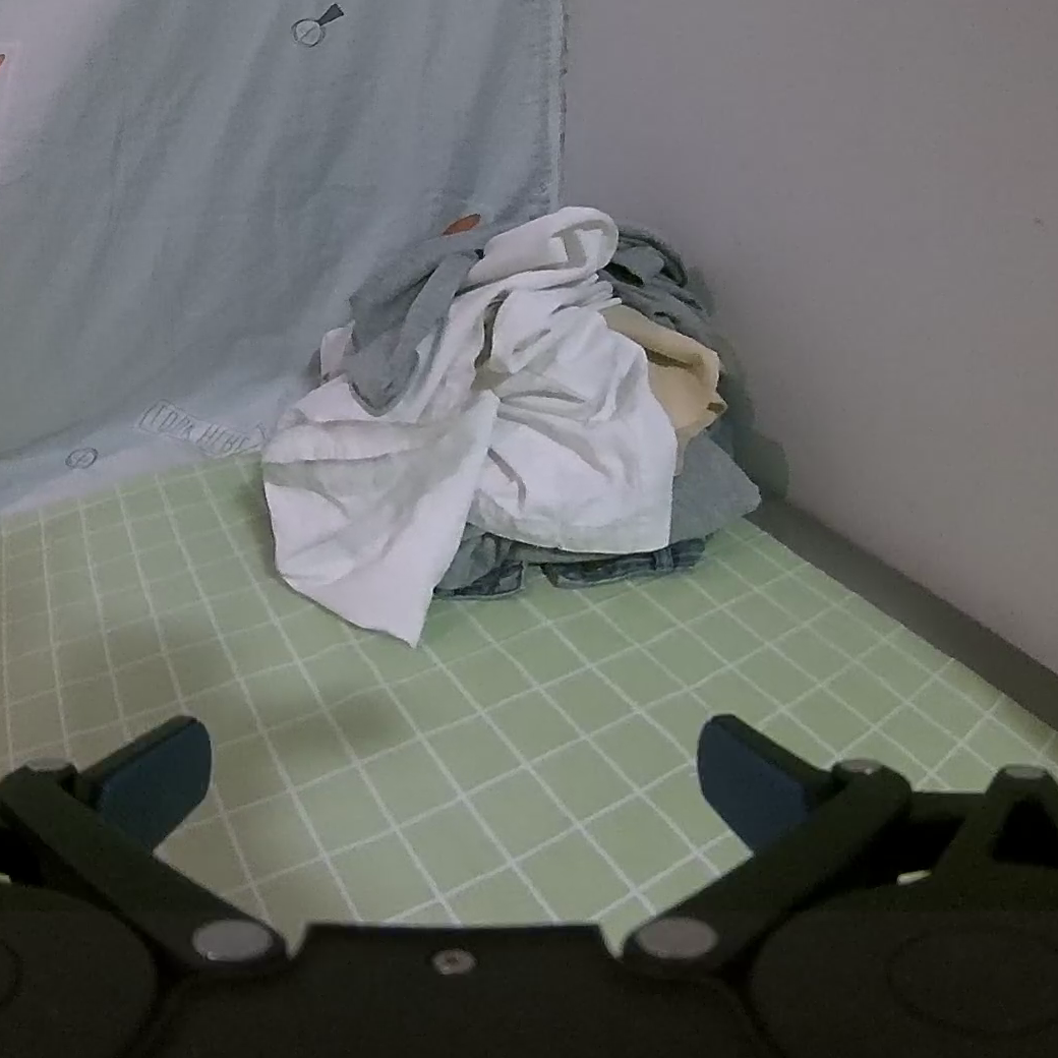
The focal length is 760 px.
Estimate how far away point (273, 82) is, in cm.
57.8
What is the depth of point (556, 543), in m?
0.493
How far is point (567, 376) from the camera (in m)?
0.471
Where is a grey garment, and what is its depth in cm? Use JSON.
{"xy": [402, 308], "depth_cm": 52.8}
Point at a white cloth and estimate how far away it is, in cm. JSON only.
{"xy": [532, 428], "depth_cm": 50.0}
